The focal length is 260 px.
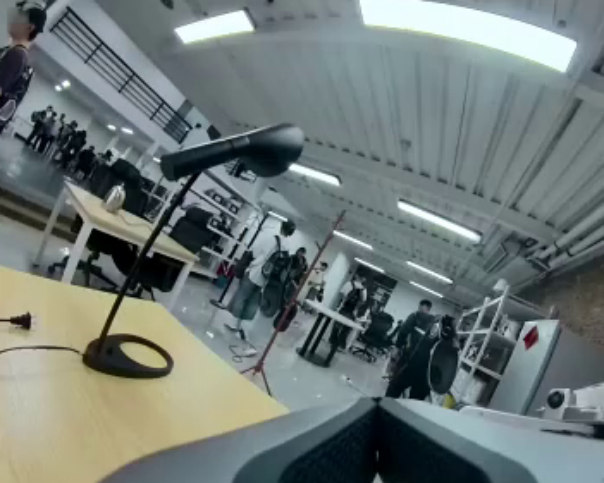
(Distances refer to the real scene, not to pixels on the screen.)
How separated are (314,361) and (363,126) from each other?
3.266 meters

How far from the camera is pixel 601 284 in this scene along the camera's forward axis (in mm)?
1381

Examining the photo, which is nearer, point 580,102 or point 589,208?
point 580,102

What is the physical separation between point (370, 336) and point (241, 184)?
431.6 cm

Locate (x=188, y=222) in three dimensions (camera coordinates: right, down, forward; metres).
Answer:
(-1.124, -0.196, 2.611)

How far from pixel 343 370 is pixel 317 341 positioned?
623mm

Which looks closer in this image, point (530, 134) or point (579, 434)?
point (579, 434)

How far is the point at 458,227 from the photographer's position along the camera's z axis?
2976 millimetres

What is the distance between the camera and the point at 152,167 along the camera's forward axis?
8411 mm

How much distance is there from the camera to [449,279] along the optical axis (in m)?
4.614

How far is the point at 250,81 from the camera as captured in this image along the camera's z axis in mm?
3369

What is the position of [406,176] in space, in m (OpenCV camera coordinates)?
(1.352, -0.902, 3.235)

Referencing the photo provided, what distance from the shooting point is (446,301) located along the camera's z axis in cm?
502.8

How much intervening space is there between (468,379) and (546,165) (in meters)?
2.416

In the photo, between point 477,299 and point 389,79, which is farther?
point 477,299

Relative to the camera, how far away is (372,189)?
423.8cm

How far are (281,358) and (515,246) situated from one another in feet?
11.821

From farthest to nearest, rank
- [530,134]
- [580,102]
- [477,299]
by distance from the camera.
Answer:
[477,299] > [530,134] > [580,102]

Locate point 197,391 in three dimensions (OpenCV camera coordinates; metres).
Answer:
(-0.252, 0.326, 0.537)

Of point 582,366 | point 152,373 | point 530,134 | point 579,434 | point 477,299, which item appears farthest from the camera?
point 477,299

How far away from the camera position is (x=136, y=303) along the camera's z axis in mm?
814

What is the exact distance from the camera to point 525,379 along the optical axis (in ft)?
3.754

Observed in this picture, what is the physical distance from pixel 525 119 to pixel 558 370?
1912 mm
